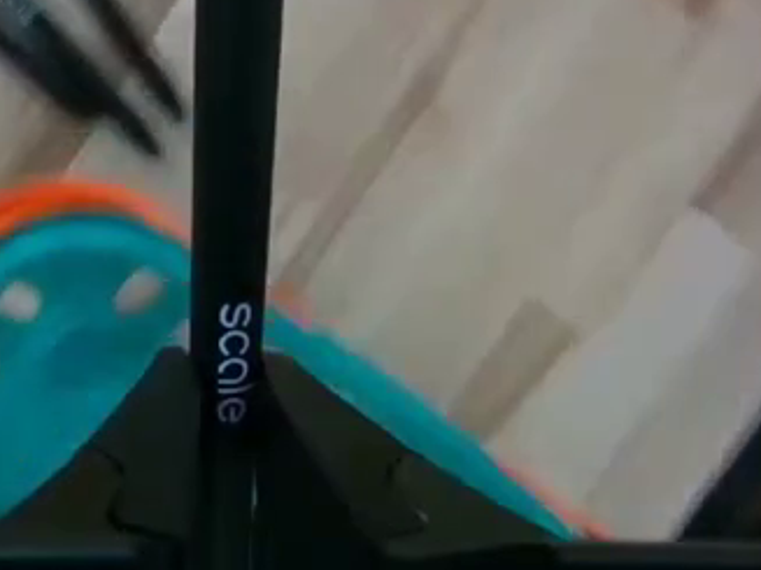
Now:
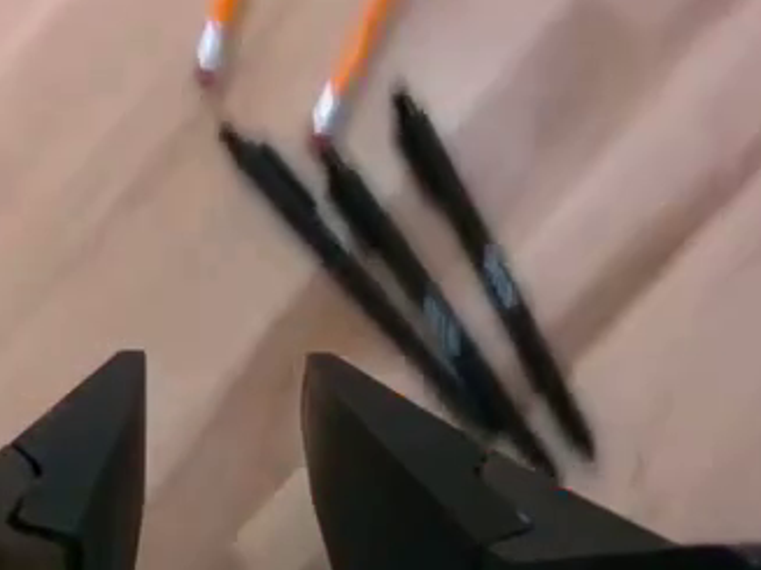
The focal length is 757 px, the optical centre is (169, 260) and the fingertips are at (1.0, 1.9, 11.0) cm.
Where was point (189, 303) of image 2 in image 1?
out of view
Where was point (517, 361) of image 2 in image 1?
[103, 34]
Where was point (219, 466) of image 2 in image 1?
out of view
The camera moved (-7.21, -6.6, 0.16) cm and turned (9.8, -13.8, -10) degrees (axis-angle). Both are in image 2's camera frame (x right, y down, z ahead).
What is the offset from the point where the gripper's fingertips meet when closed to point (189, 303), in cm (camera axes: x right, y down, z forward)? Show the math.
In image 1: out of view, so can't triangulate
Depth by eye: about 27.8 cm
Right of the camera = (x - centre x) * depth / focal length = (189 - 169) * 27.8 / 757 = 0.7 cm
Down from the camera = (y - centre y) * depth / focal length = (303 - 260) * 27.8 / 757 = 1.6 cm
Offset = (right, down, depth) - fingertips = (0.7, 1.6, 27.8) - (1.0, 1.9, 11.0) = (-0.3, -0.3, 16.8) cm
Between the fingers? no
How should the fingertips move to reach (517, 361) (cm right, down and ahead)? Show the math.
In image 1: (103, 34)
Lens distortion: small
With the camera's turn undone = (103, 34) rotated by (-9.8, 13.8, 10) degrees = (314, 175)
Parallax in x = 314 - 517 = -203 px
Pixels from centre = 314 - 169 = 145 px
Depth = (focal length * move right - pixels from centre * move ahead) / parallax = (757 * (-7.21) - 145 * 0.16) / (-203) = (-5457.97 - 23.2) / (-203) = -5481.17 / (-203) = 27.0 cm
Right of the camera = (x - centre x) * depth / focal length = (517 - 169) * 27.0 / 757 = 12.4 cm
Down from the camera = (y - centre y) * depth / focal length = (361 - 260) * 27.0 / 757 = 3.6 cm
Offset = (right, down, depth) - fingertips = (12.4, 3.6, 27.0) - (1.0, 1.9, 11.0) = (11.4, 1.7, 16.0) cm
Between the fingers? no
